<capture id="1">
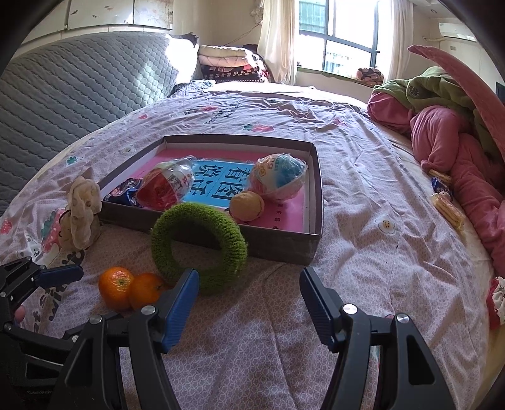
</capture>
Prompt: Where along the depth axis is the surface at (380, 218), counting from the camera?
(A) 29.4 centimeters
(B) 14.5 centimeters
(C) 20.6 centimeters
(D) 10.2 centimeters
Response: C

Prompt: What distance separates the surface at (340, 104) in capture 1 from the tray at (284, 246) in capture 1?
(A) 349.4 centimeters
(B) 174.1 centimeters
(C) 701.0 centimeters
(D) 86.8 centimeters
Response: D

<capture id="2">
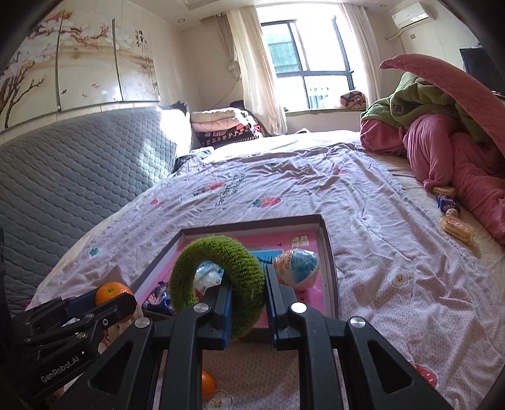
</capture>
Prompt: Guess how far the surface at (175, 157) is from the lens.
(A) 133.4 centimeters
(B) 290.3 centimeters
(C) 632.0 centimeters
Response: A

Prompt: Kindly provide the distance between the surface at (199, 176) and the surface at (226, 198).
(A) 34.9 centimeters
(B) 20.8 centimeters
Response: A

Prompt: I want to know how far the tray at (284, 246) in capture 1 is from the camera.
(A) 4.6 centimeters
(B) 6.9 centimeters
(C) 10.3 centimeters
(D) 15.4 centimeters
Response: D

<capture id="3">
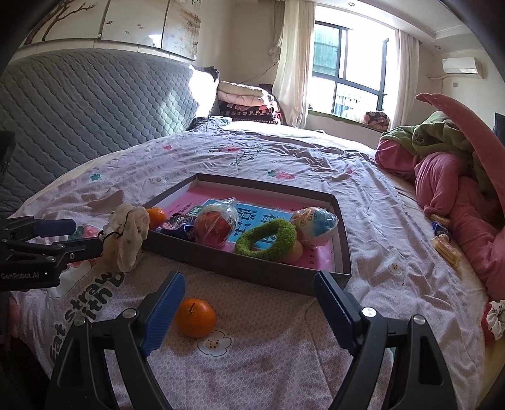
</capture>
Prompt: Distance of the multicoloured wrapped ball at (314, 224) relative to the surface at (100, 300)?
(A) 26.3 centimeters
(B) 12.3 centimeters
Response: A

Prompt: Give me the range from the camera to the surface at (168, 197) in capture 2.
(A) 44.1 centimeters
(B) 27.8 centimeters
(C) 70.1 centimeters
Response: C

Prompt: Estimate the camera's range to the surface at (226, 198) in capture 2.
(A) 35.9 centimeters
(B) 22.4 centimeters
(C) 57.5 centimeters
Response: C

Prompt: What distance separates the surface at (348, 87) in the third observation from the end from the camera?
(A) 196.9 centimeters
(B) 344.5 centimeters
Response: A

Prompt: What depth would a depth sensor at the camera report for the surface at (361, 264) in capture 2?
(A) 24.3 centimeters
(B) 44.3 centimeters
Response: A

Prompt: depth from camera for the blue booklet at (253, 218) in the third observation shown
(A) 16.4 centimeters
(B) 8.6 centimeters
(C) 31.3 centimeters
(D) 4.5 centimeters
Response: C

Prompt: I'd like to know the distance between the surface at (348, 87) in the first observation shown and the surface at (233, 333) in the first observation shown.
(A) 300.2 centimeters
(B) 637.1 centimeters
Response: A

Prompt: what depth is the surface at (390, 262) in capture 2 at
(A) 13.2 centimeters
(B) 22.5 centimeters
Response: B

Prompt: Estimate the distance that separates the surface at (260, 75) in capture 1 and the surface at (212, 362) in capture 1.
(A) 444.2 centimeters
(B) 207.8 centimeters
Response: B

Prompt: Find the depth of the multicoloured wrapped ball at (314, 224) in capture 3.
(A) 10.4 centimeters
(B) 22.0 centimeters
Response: B

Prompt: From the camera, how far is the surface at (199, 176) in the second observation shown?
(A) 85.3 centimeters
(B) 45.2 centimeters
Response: A

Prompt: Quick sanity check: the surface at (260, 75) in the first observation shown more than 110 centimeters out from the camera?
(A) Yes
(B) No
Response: A

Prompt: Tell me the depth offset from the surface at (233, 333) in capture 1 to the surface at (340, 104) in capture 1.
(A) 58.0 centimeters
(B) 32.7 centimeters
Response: A

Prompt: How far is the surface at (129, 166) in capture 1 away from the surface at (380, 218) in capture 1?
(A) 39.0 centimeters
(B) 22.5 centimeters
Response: A

